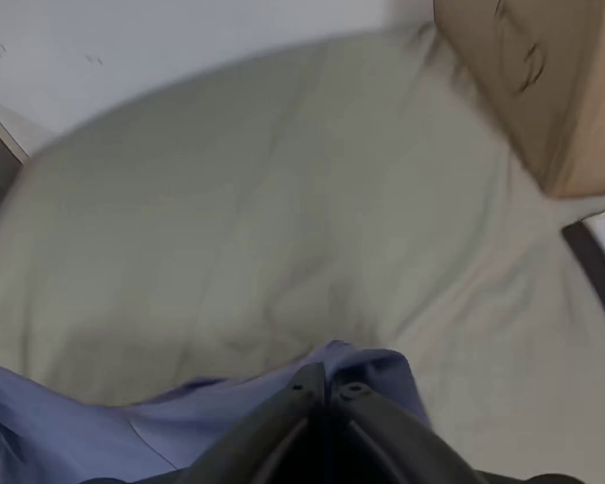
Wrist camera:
The scene depth at the point at (x=169, y=82) is 81.9 centimetres.
Of the two, the point at (x=386, y=217) and the point at (x=156, y=94), the one nearest the camera is the point at (x=386, y=217).
The distance between the lens and the point at (x=322, y=133) is 46.9 centimetres.
Going straight from the point at (x=386, y=217) to the point at (x=169, y=82) covers 79.1 centimetres.
Of the two, the point at (x=72, y=10) and the point at (x=92, y=323), the farther is the point at (x=72, y=10).
The direct distance between the point at (x=323, y=108) and the point at (x=156, y=94) works out to 55.7 centimetres.
The estimated depth of the point at (x=323, y=108) from the camera is 50.8 centimetres.
